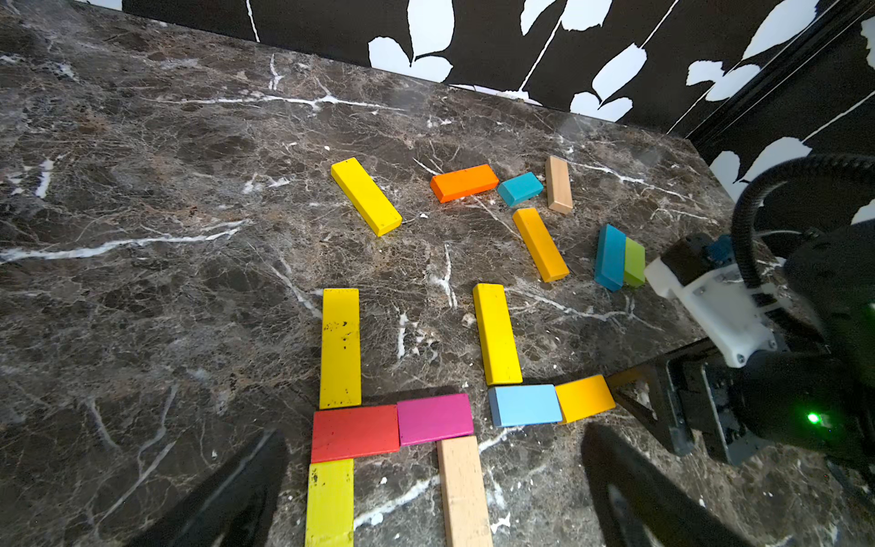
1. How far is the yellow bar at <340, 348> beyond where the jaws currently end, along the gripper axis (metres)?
0.126 m in the pointing direction.
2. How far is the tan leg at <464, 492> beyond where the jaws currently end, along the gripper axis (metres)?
0.064 m in the pointing direction.
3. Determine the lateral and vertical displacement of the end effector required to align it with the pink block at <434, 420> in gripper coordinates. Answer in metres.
Move the gripper 0.004 m right and 0.117 m down.
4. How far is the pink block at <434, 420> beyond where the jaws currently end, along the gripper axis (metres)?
0.098 m in the pointing direction.
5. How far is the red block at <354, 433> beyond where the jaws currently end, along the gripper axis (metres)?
0.081 m in the pointing direction.
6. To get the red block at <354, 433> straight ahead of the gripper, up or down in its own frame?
To aim directly at the red block at <354, 433>, the end effector must shift, in its own frame, down.
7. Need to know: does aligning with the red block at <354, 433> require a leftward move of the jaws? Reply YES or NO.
YES
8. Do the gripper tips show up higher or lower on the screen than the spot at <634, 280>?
The gripper tips are lower in the picture.
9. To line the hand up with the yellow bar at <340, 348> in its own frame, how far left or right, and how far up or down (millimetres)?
To center the yellow bar at <340, 348> on the tool axis, the gripper moves 70 mm left and 75 mm down.
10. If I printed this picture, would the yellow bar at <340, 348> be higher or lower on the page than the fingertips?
The yellow bar at <340, 348> is higher in the picture.
